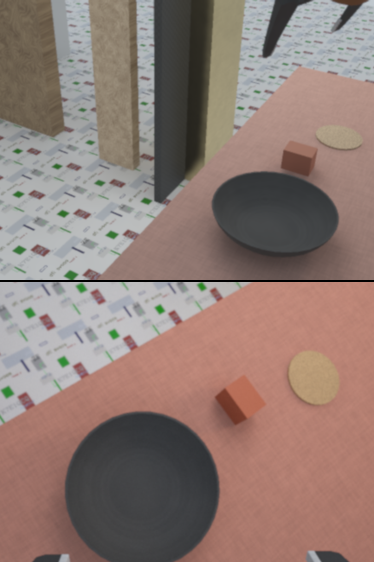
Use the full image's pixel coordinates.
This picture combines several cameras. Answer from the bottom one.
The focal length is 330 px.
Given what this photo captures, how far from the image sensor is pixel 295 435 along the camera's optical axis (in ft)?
1.654

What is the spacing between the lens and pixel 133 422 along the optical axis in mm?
411

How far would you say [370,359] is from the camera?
578mm

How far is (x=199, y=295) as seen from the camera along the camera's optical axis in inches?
64.60

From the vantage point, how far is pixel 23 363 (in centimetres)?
133.0

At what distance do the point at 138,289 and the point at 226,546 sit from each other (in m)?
1.398

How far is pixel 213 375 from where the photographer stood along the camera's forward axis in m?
0.491

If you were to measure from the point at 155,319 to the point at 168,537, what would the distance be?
1.307 meters

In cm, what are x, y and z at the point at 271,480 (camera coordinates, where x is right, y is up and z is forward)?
(11.9, -8.4, 47.6)

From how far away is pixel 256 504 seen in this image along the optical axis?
1.512ft

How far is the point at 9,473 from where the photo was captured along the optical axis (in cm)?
38.2

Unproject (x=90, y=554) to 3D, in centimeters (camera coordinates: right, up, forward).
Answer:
(-11.8, -16.2, 38.5)

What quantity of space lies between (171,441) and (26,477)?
186 mm
